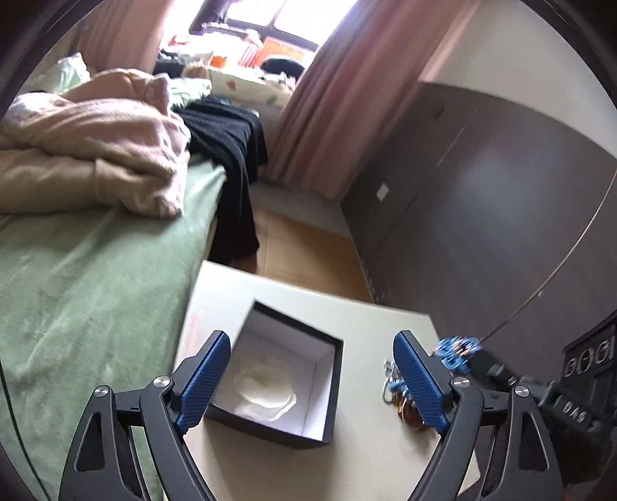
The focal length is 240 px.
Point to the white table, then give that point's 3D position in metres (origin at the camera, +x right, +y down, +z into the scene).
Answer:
[293,305], at (-0.023, 0.051, 0.323)

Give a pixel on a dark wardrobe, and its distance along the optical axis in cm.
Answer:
(482, 200), 68.7 cm

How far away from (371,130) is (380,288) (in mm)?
1008

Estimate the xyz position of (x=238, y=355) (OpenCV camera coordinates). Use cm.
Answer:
(-7.6, 9.3, 23.3)

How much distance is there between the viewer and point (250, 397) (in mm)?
206

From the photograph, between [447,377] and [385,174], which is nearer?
[447,377]

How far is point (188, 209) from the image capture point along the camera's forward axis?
0.366m

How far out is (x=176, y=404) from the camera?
63mm

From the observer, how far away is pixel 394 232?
3.740 ft

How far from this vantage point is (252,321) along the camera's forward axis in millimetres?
242

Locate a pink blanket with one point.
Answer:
(96, 154)

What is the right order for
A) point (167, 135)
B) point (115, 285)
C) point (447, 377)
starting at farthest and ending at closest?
point (167, 135) > point (115, 285) > point (447, 377)

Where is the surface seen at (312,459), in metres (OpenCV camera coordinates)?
(0.002, 0.193, 0.181)

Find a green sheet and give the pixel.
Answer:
(89, 278)

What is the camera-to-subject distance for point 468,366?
145mm

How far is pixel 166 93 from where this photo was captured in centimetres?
35.7

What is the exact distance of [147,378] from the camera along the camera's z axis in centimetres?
17.0

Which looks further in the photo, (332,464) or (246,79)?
(246,79)

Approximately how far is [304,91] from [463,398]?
1512 mm

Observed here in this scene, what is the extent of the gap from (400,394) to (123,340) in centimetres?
33.8

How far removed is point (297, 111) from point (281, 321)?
1385mm

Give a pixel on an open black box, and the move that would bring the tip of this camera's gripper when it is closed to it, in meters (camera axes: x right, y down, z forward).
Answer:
(332, 385), offset (0.021, 0.076, 0.073)
